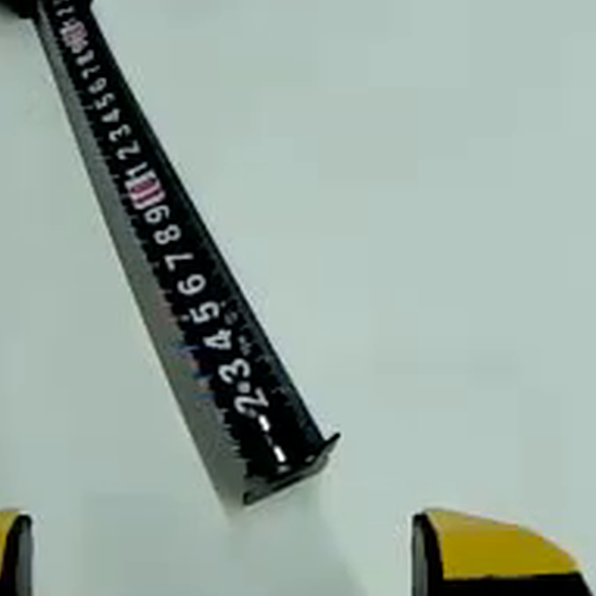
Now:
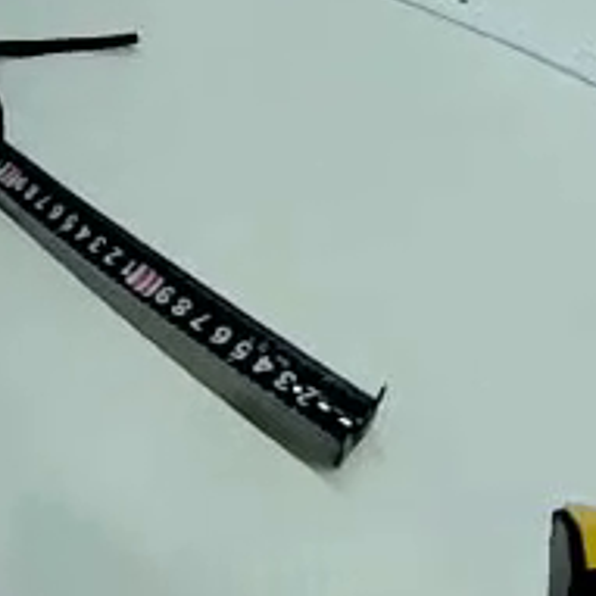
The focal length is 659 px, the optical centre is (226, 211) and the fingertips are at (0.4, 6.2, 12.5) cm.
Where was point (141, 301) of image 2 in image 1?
[129, 213]
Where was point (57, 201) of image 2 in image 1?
[104, 74]
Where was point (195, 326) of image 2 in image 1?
[169, 262]
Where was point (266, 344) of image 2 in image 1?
[235, 316]
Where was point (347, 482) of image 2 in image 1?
[253, 524]
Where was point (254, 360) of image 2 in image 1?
[212, 330]
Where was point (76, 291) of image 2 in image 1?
[79, 179]
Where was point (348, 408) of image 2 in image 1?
[288, 439]
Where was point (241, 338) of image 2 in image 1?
[211, 297]
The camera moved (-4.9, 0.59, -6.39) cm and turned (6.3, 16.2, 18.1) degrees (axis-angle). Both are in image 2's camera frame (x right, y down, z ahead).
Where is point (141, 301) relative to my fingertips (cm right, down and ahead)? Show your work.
Same point in image 1: (129, 213)
Lens distortion: small
Without the rotation = (129, 213) rotated by (-6.3, -16.2, -18.1) degrees = (-56, 353)
Disparity in x = -56 − 141 = -197 px
Pixels from centre = -56 − 226 = -282 px
Depth = (focal length × move right − pixels from centre × move ahead) / disparity = (659 × (-4.9) − (-282) × (-6.39)) / (-197) = (-3229.1 − 1801.98) / (-197) = -5031.08 / (-197) = 25.5 cm
Right of the camera = (x − centre x) × depth / focal length = (141 − 226) × 25.5 / 659 = -3.3 cm
Down from the camera = (y − centre y) × depth / focal length = (301 − 211) × 25.5 / 659 = 3.5 cm
From the fingertips = (right, down, depth) − fingertips = (-3.3, 3.5, 25.5) − (0.4, 6.2, 12.5) = (-3.7, -2.7, 13.0) cm
Between the fingers? no
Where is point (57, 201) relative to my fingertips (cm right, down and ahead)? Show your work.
Same point in image 1: (104, 74)
Lens distortion: small
Without the rotation = (104, 74) rotated by (-6.3, -16.2, -18.1) degrees = (-129, 217)
Disparity in x = -129 − 57 = -186 px
Pixels from centre = -129 − 226 = -355 px
Depth = (focal length × move right − pixels from centre × move ahead) / disparity = (659 × (-4.9) − (-355) × (-6.39)) / (-186) = (-3229.1 − 2268.45) / (-186) = -5497.55 / (-186) = 29.6 cm
Right of the camera ≈ -7.8 cm
Down from the camera ≈ -0.5 cm
From the fingertips = (right, down, depth) − fingertips = (-7.8, -0.5, 29.6) − (0.4, 6.2, 12.5) = (-8.2, -6.7, 17.1) cm
Between the fingers? no
